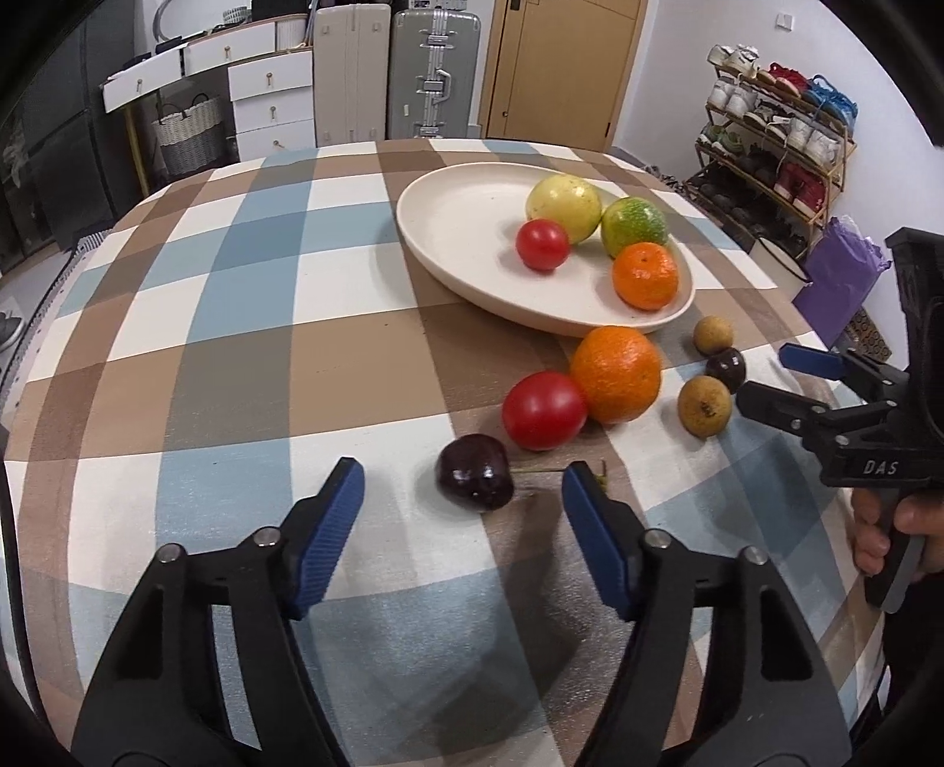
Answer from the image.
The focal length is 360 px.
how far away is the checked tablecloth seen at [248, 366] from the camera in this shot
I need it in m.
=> 0.167 m
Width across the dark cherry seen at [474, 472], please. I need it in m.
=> 0.027 m
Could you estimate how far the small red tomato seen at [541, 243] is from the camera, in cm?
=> 21.6 cm
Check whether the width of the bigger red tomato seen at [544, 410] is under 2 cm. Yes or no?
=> no
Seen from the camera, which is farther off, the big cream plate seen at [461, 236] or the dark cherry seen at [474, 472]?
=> the big cream plate
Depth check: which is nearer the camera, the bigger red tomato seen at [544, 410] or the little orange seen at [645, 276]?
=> the bigger red tomato
